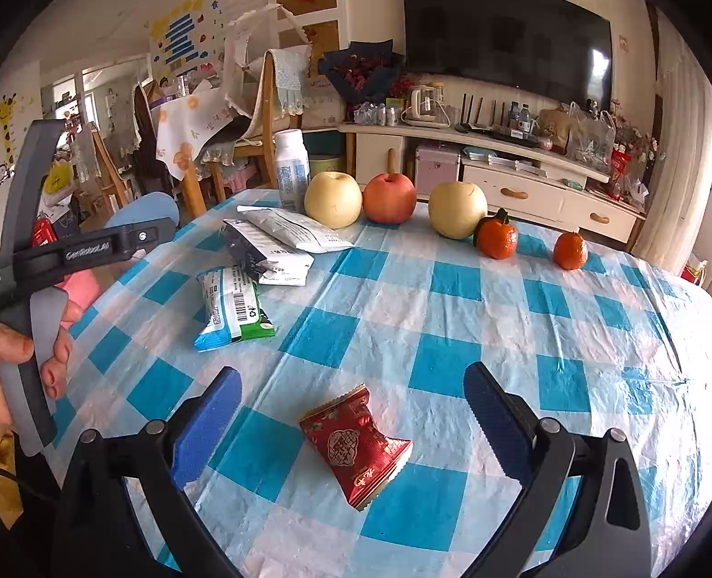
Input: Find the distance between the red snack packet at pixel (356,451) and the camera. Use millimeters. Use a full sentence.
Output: The distance from the camera to the red snack packet at pixel (356,451) is 135 mm.
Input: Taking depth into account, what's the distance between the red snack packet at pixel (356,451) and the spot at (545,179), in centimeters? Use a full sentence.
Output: The 3D distance between the red snack packet at pixel (356,451) and the spot at (545,179) comes to 145.9 cm.
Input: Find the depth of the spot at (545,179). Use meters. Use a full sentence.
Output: The estimated depth of the spot at (545,179) from the camera is 1.058 m.
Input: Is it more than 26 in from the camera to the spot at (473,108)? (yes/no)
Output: yes
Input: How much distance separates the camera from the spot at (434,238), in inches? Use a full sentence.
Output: Seen from the camera, the spot at (434,238) lies at a depth of 14.0 in.
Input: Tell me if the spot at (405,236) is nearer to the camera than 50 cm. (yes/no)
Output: yes
